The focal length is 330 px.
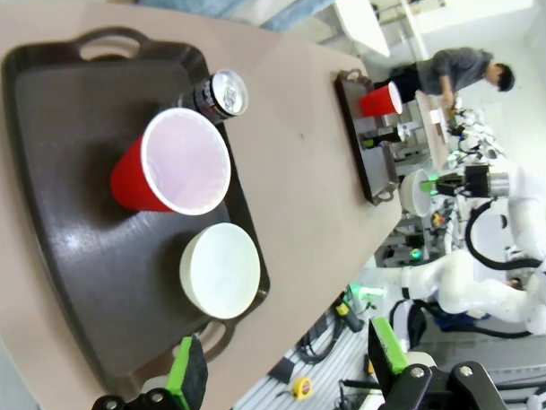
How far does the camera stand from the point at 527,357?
7.923 feet

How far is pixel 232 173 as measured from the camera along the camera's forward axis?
17.67 inches

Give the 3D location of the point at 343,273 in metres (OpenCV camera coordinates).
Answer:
(0.162, 0.156, 0.724)

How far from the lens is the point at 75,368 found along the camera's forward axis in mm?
253

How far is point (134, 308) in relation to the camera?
323 mm

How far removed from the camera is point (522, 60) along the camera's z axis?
134.88 inches

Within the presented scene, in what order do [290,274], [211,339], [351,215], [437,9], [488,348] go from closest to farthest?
[211,339], [290,274], [351,215], [488,348], [437,9]

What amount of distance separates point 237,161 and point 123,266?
240 mm

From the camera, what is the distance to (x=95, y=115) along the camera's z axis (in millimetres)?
314

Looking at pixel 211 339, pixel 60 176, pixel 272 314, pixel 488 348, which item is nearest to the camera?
pixel 60 176

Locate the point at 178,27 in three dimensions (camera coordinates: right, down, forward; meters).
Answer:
(-0.140, -0.266, 0.423)

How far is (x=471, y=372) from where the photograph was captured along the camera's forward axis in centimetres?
8.0

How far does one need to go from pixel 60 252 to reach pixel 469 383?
32.8 cm

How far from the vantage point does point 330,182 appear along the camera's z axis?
0.724 metres

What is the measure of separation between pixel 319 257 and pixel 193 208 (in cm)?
40.8

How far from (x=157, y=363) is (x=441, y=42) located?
15.881ft

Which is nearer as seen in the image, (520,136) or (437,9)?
(437,9)

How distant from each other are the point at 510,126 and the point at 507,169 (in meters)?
4.416

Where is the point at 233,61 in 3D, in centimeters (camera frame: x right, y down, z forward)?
(-6.7, -24.3, 51.2)

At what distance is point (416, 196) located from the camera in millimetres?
785

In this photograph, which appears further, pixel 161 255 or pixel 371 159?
pixel 371 159

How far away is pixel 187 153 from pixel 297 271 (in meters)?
0.329

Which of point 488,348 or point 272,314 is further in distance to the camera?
point 488,348
